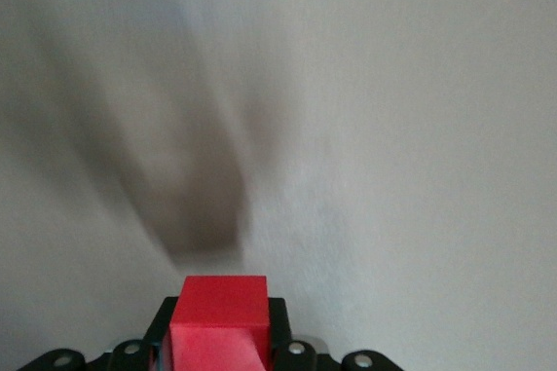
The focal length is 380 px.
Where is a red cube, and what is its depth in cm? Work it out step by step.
Position in the image: (220, 319)
Edges: (171, 339), (269, 339)
Span in the image = 269 − 171 = 98 px
True span ≈ 3.3 cm
Distance from the camera = focal length × true span / span in the image = 380 × 3.3 / 98 = 12.8 cm
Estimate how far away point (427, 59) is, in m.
0.153
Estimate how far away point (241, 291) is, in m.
0.144
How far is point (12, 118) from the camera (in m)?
0.151
